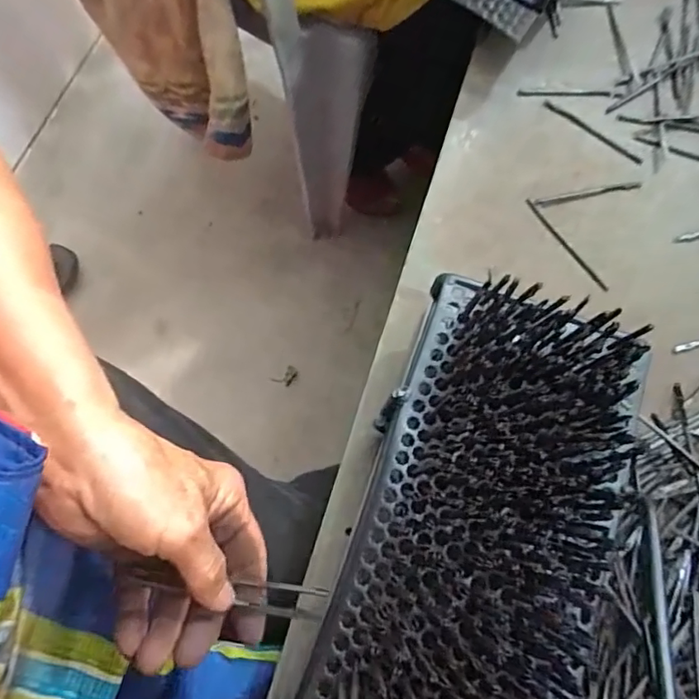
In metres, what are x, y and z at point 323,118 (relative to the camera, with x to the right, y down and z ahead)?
(-0.039, -0.344, 0.814)

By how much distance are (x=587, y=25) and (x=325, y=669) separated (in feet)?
1.940

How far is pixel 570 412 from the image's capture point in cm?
32.9

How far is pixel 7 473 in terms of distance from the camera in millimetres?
201

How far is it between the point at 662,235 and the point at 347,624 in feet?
1.356

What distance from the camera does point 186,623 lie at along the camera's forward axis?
27.7cm

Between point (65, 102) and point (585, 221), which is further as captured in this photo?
point (65, 102)

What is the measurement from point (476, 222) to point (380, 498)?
0.870 feet

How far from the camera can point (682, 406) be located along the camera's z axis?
42.9cm

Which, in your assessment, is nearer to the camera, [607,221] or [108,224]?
[607,221]

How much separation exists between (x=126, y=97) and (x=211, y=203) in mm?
261

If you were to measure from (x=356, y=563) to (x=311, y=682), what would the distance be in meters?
0.065

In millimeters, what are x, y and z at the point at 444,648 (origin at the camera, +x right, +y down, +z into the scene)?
(51, 162, 296)

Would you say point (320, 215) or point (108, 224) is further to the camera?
point (108, 224)

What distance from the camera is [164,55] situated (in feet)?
2.309

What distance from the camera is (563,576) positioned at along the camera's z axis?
31.3cm

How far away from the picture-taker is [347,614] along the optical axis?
305 mm

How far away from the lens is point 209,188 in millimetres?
1162

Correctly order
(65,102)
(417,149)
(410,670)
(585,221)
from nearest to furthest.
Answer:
(410,670)
(585,221)
(417,149)
(65,102)

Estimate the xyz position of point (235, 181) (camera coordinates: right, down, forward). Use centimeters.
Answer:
(-23.8, -34.9, 113.7)

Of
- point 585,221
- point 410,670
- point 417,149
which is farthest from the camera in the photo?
point 417,149

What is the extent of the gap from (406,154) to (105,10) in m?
0.524

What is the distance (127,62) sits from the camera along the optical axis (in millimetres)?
747
